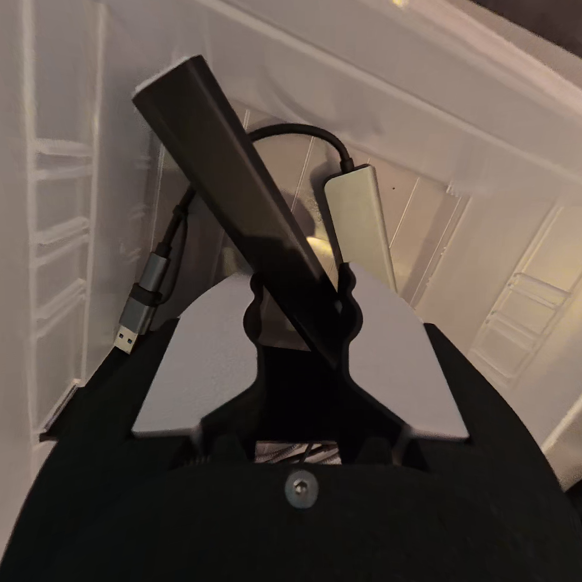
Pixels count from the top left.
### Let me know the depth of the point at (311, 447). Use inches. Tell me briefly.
That's 9.4 in.

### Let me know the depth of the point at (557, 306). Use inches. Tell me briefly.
That's 4.9 in.

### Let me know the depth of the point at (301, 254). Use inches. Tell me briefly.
That's 4.3 in.

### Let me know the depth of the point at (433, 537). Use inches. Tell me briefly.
That's 1.7 in.

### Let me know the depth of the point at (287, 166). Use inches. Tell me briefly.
That's 6.1 in.

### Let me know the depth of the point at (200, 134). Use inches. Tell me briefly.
That's 3.4 in.

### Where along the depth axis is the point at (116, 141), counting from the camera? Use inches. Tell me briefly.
Estimated at 4.2 in.

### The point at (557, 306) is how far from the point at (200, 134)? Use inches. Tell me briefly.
roughly 6.4 in

